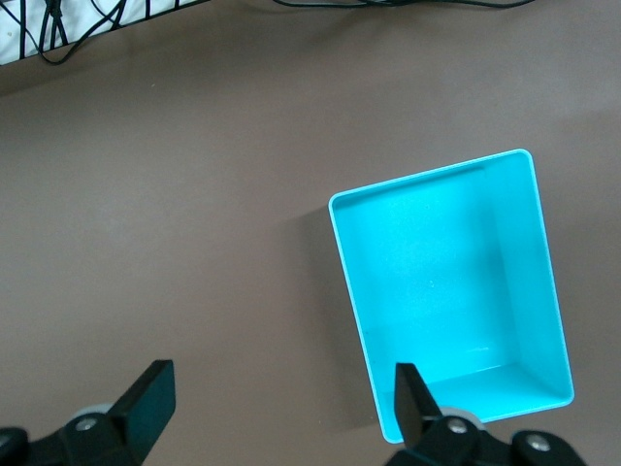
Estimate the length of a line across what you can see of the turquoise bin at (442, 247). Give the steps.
True size ≈ 25.8 cm
Opposite edges: (356, 321), (553, 274)
Apparent size = sqrt((553 - 356)^2 + (321 - 274)^2) = 203 px
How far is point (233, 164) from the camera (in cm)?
53.7
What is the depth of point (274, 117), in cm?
53.1
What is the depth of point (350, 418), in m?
0.56
